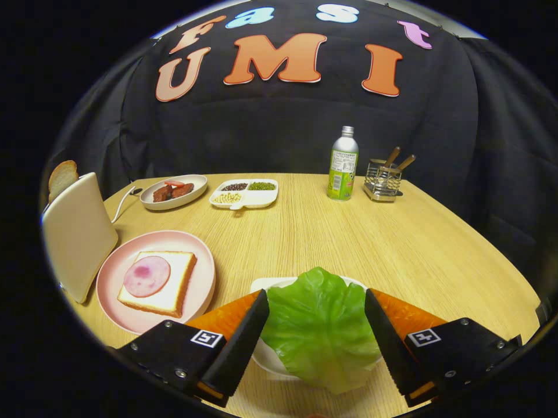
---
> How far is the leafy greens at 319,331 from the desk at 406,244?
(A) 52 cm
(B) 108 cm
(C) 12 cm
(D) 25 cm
(D) 25 cm
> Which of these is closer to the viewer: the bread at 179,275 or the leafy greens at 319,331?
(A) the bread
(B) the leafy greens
(B) the leafy greens
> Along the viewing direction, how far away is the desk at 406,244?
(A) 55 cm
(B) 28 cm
(B) 28 cm
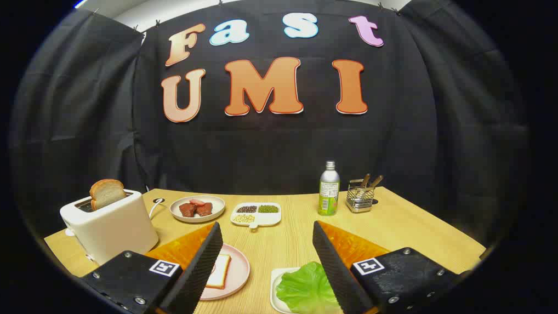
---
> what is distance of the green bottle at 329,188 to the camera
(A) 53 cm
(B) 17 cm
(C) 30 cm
(A) 53 cm
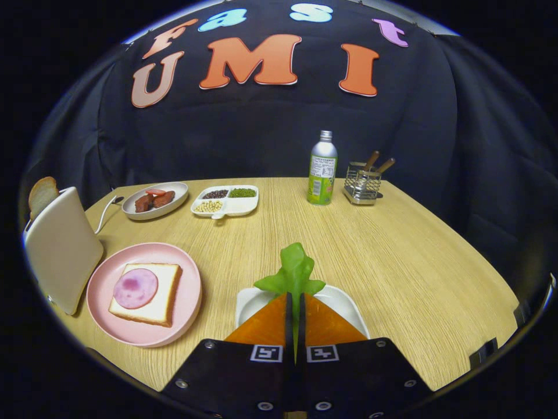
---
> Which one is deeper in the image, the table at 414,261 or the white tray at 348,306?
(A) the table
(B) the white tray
(A) the table
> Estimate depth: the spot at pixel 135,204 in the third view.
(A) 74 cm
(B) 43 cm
(B) 43 cm
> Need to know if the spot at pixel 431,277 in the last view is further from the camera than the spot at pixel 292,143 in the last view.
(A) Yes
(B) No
(B) No
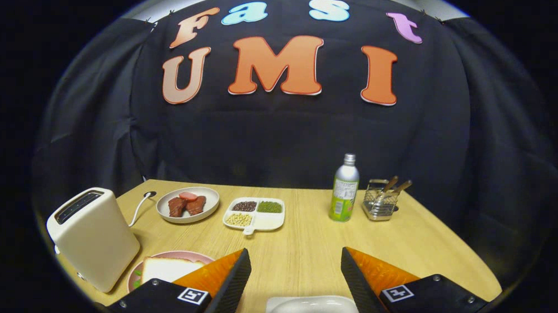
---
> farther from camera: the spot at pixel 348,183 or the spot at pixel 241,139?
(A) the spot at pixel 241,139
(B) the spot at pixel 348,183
(A) the spot at pixel 241,139
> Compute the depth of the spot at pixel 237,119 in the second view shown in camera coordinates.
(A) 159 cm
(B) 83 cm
(B) 83 cm
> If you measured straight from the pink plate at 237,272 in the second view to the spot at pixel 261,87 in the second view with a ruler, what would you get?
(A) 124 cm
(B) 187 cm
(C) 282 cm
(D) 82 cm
(D) 82 cm
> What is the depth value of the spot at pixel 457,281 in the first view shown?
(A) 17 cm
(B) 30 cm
(A) 17 cm
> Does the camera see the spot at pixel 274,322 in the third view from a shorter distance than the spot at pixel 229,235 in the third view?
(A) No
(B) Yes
(B) Yes
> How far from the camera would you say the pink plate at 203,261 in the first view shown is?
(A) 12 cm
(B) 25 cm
(B) 25 cm
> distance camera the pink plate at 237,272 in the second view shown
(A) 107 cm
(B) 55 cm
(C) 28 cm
(C) 28 cm
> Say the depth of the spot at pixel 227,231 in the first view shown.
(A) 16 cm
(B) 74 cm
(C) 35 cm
(C) 35 cm
